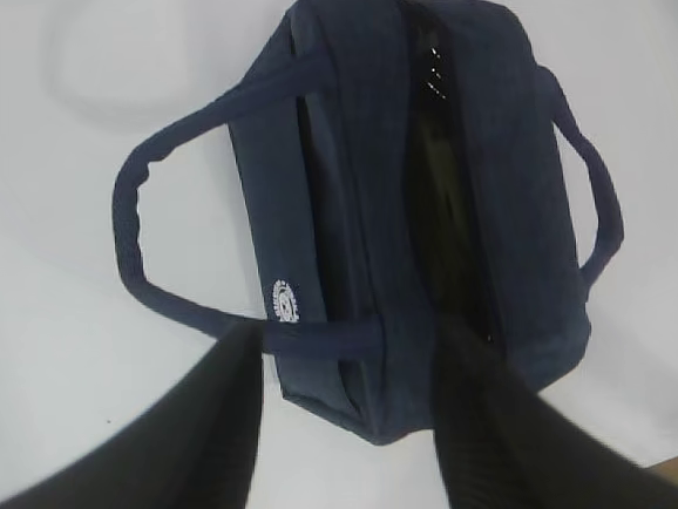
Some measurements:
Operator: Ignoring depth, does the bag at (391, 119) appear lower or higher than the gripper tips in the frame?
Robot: The bag at (391, 119) is higher in the frame.
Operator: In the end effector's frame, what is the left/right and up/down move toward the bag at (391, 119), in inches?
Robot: Move the gripper 0.8 in to the right and 0.8 in up.
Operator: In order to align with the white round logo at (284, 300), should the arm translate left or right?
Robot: Should be left.
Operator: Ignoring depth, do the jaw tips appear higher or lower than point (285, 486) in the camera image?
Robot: In the camera image, the jaw tips appear higher than point (285, 486).
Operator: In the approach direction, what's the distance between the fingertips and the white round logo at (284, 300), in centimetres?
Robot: About 20.6 cm.
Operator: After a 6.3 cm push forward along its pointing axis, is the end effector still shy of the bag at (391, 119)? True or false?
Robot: True.
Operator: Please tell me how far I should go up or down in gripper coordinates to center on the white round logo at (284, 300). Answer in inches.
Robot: Go 4.0 in down.
